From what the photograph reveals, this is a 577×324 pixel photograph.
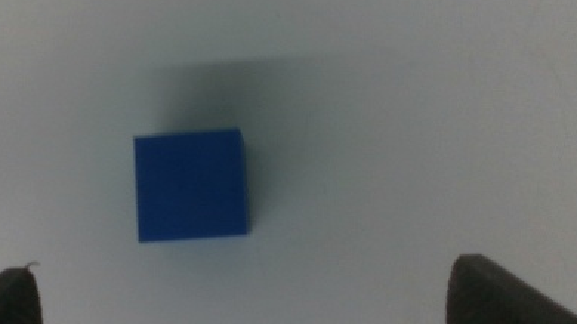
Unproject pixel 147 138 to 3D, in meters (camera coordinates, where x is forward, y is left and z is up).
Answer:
(0.293, 0.063, 0.010)

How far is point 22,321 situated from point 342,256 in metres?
0.24

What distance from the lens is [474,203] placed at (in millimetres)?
343

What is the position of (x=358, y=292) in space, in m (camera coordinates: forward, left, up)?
(0.337, -0.034, -0.064)

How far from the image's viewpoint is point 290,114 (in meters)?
0.35

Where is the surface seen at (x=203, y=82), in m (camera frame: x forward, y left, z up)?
(0.352, 0.045, 0.042)

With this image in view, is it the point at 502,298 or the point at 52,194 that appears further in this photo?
the point at 52,194

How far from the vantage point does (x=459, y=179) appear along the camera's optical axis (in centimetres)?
34.4

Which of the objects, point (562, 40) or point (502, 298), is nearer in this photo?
point (502, 298)

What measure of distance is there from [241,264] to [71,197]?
96 millimetres

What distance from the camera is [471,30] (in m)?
0.35

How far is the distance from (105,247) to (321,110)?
0.433ft

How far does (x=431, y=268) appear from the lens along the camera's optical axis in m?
0.34

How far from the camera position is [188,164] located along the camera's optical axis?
293 mm

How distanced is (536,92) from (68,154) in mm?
241

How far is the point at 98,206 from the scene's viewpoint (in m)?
0.34

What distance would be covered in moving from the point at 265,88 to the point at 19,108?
5.20 inches

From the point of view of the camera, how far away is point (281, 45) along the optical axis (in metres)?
0.35

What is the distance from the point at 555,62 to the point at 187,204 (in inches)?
7.82

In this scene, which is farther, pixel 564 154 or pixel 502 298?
pixel 564 154

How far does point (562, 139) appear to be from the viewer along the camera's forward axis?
345 millimetres
